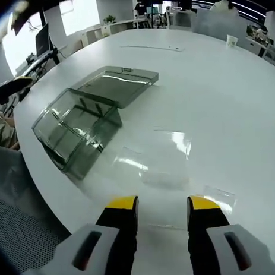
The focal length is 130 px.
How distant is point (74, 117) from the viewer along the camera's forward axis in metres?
0.239

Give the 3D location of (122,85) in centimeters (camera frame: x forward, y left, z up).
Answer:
(24.1, 3.4, 10.6)

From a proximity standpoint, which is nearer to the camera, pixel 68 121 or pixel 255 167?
pixel 255 167

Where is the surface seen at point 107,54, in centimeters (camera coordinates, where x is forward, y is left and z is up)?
(44.8, 14.5, 35.7)

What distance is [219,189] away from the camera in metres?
0.123

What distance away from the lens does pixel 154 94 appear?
0.775 ft

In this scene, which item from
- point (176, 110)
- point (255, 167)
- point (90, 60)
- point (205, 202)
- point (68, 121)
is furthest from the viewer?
point (90, 60)

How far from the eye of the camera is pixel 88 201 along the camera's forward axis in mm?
145

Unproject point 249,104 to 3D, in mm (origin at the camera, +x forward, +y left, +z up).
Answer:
(190, -244, 80)

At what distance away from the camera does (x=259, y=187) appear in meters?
0.104

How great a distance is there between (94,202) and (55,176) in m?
0.092

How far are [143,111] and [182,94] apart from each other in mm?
87

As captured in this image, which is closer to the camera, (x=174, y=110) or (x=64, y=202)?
(x=64, y=202)

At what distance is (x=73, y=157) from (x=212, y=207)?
0.483 feet

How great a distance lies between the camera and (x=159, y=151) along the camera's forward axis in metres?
0.168

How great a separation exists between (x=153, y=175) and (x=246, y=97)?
27.7 cm

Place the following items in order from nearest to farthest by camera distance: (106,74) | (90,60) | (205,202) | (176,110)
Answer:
(205,202) → (176,110) → (106,74) → (90,60)

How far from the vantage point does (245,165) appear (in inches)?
5.06

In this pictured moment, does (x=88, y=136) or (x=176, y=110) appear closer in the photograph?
(x=88, y=136)

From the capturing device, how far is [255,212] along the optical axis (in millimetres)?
87

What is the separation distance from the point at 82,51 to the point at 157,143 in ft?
2.790

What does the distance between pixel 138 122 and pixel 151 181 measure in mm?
98

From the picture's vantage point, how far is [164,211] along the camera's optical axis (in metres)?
0.125
